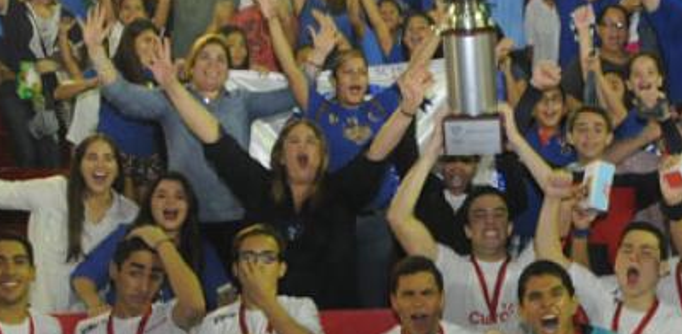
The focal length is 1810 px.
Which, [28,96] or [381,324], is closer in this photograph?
[381,324]

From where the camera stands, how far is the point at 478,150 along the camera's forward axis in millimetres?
5252

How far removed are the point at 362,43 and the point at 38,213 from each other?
3.22 metres

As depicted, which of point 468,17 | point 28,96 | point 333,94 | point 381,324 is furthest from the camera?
point 28,96

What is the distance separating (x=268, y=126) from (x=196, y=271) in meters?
1.66

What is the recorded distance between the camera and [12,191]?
9270 millimetres

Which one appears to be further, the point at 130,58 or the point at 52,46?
the point at 52,46

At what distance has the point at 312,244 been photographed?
870 cm

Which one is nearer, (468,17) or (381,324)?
(468,17)

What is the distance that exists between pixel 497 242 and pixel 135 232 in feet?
5.35

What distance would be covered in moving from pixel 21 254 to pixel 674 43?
4246mm

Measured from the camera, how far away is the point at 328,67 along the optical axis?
10.5 metres

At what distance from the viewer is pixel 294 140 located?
8818mm

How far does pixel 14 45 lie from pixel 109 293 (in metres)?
3.96

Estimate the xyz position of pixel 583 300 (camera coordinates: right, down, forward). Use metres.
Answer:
(1.07, 0.59, 7.95)

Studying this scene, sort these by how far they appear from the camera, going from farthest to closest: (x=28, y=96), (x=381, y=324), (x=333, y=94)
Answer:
(x=28, y=96), (x=333, y=94), (x=381, y=324)

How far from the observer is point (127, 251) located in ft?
26.6

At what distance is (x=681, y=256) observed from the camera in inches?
313

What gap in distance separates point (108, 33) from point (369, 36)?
181cm

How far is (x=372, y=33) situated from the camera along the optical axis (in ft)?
38.2

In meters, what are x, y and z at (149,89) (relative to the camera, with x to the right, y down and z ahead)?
(-1.01, -0.41, 9.69)

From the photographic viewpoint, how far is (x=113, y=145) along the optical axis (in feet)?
30.0

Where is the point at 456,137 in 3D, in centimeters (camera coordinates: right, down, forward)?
(33, -9, 526)
